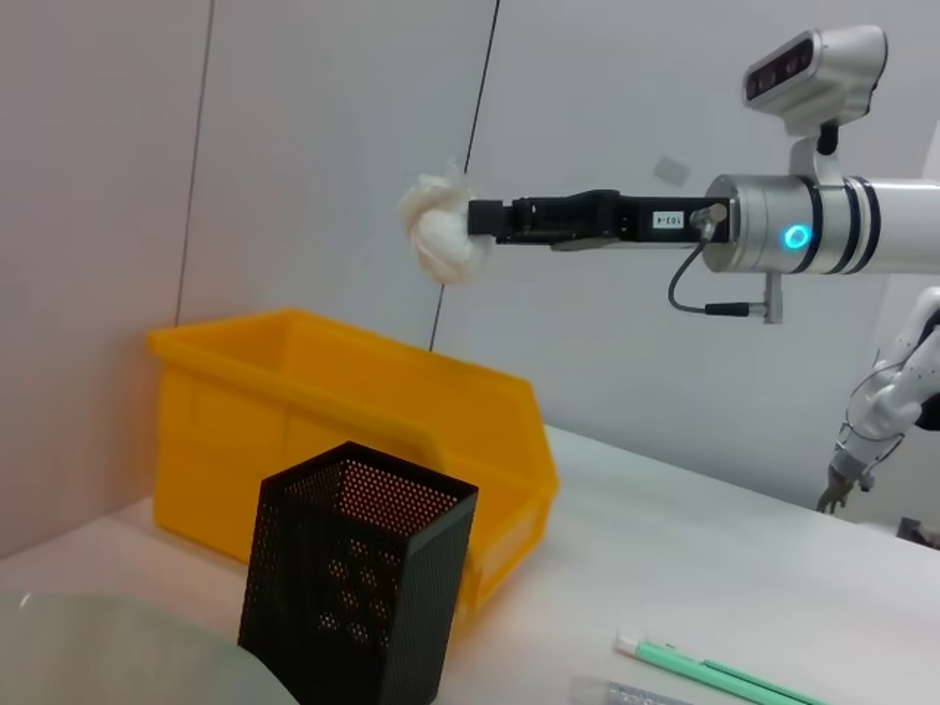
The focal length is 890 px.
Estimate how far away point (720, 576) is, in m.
0.63
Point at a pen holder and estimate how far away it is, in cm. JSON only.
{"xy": [360, 529], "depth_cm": 35.3}
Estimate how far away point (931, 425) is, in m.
1.91
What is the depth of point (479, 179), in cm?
88.8
